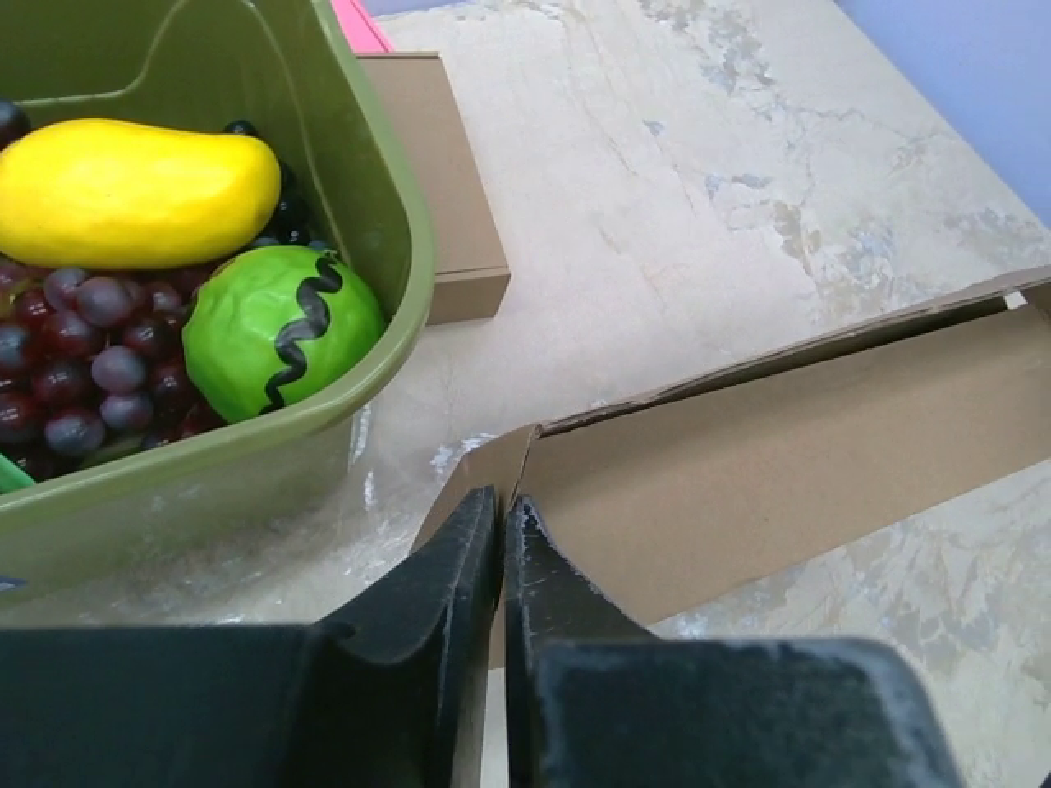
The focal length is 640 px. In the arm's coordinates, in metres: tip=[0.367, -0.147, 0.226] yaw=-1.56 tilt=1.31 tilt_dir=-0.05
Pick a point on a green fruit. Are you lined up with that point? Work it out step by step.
Green fruit: pixel (286, 319)
Going straight down, the gripper lands at: (430, 625)
Gap right in the picture ≈ -0.070 m
Gap up in the picture ≈ 0.090 m
Picture right, in the arm's axes = (cos(yaw), sin(yaw)) = (cos(-1.56), sin(-1.56)) = (0.011, -1.000)
Picture up, in the arm's axes = (-sin(yaw), cos(yaw)) = (1.000, 0.011)
Move = gap right * picture right + gap up * picture up = -0.070 * (0.011, -1.000) + 0.090 * (1.000, 0.011) = (0.089, 0.071) m
New position = tip + move = (0.367, -0.147) + (0.089, 0.071) = (0.456, -0.076) m
Distance to move = sqrt(0.089^2 + 0.071^2) = 0.114 m
Lined up (within 0.02 m)? 0.114 >= 0.02, so no
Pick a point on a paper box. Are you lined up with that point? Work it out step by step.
Paper box: pixel (702, 485)
Going straight down, the gripper lands at: (430, 625)
Gap right in the picture ≈ 0.067 m
Gap up in the picture ≈ 0.018 m
Picture right, in the arm's axes = (cos(yaw), sin(yaw)) = (cos(-1.56), sin(-1.56)) = (0.011, -1.000)
Picture up, in the arm's axes = (-sin(yaw), cos(yaw)) = (1.000, 0.011)
Move = gap right * picture right + gap up * picture up = 0.067 * (0.011, -1.000) + 0.018 * (1.000, 0.011) = (0.019, -0.067) m
New position = tip + move = (0.367, -0.147) + (0.019, -0.067) = (0.386, -0.214) m
Distance to move = sqrt(0.019^2 + (-0.067)^2) = 0.070 m
Lined up (within 0.02 m)? 0.070 >= 0.02, so no
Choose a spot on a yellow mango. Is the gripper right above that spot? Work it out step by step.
Yellow mango: pixel (100, 192)
Going straight down, the gripper lands at: (430, 625)
Gap right in the picture ≈ -0.155 m
Gap up in the picture ≈ 0.151 m
Picture right, in the arm's axes = (cos(yaw), sin(yaw)) = (cos(-1.56), sin(-1.56)) = (0.011, -1.000)
Picture up, in the arm's axes = (-sin(yaw), cos(yaw)) = (1.000, 0.011)
Move = gap right * picture right + gap up * picture up = -0.155 * (0.011, -1.000) + 0.151 * (1.000, 0.011) = (0.149, 0.157) m
New position = tip + move = (0.367, -0.147) + (0.149, 0.157) = (0.516, 0.010) m
Distance to move = sqrt(0.149^2 + 0.157^2) = 0.216 m
Lined up (within 0.02 m)? 0.216 >= 0.02, so no
